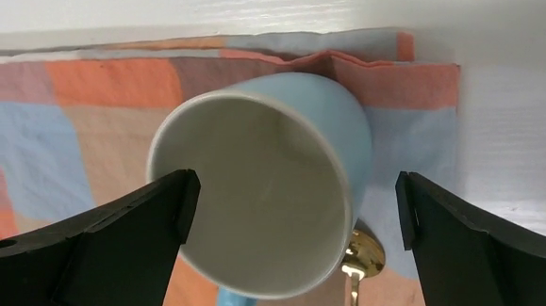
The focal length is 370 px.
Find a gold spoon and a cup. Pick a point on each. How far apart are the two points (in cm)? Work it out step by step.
Gold spoon: at (363, 261), depth ≈ 22.7 cm
Cup: at (277, 148), depth ≈ 22.0 cm
Difference in the image plane ≈ 8.7 cm
Depth difference = 22.7 - 22.0 = 0.7 cm
Straight-line distance = √(difference in the image plane² + depth difference²) = √(8.7² + 0.7²) = 8.7 cm
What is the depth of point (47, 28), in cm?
26.5
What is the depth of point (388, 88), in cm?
19.7
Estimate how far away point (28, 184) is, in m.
0.31
